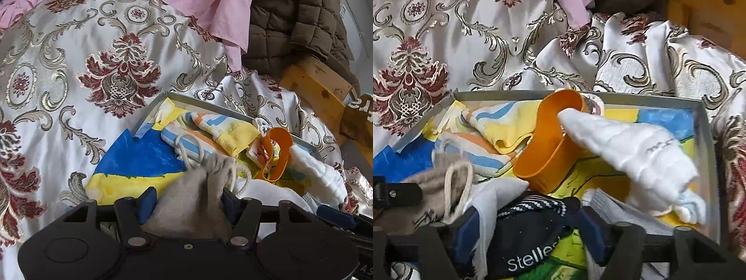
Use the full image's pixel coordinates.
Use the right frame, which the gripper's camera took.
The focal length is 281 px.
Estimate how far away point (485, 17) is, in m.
0.455
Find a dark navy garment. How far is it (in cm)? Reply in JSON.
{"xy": [526, 241], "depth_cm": 20.2}
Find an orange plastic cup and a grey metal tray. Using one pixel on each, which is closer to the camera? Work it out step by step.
Orange plastic cup: at (549, 146), depth ≈ 25.2 cm
Grey metal tray: at (706, 146), depth ≈ 22.6 cm
Compare the depths: 22.6 < 25.2
Answer: grey metal tray
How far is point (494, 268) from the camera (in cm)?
19.3
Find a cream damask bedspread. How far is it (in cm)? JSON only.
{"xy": [383, 63], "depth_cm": 43.6}
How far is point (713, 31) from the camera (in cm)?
36.1
